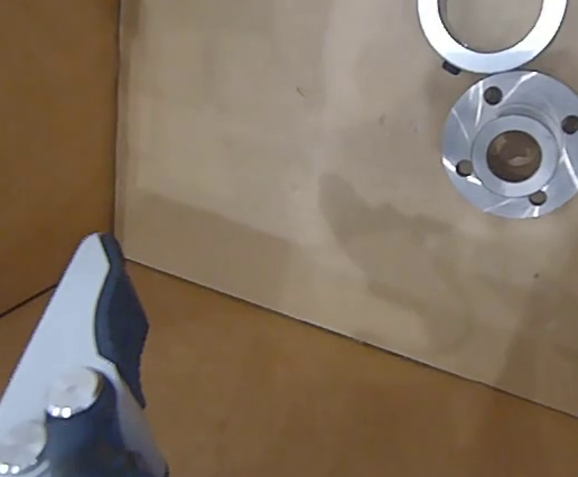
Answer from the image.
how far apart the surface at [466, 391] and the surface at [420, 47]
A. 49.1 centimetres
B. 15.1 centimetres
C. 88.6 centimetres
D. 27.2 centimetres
B. 15.1 centimetres
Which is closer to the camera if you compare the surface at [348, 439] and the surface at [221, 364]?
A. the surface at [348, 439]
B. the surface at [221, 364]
A. the surface at [348, 439]
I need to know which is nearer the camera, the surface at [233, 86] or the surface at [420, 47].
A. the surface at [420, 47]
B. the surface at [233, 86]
A. the surface at [420, 47]
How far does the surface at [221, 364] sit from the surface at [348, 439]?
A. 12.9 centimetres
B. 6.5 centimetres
B. 6.5 centimetres
